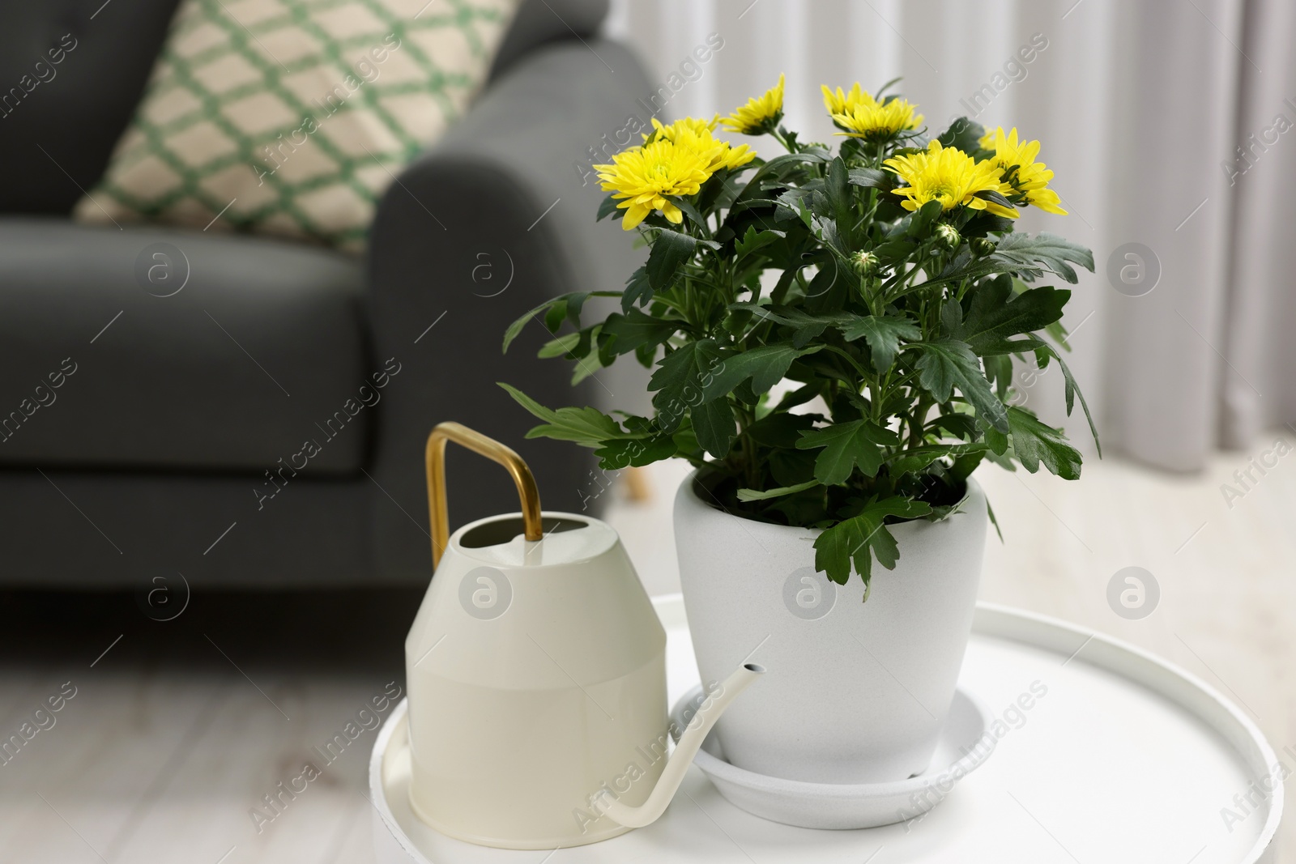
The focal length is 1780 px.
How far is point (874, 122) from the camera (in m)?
0.987
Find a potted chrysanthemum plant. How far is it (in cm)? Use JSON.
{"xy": [831, 403], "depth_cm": 100.9}
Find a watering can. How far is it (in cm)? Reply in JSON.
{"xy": [538, 675], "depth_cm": 96.4}
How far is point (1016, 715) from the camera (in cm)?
111.6
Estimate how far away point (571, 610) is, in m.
0.977
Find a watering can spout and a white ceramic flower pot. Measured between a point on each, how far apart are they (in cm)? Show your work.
Watering can spout: at (682, 753), depth ~ 98.1 cm
White ceramic flower pot: at (831, 641), depth ~ 96.3 cm
Offset across the image ~ 10.2 cm
Depth offset = 98.1 - 96.3 = 1.8 cm
Total distance = sqrt(offset across the image**2 + depth offset**2) = sqrt(10.2**2 + 1.8**2) = 10.4 cm
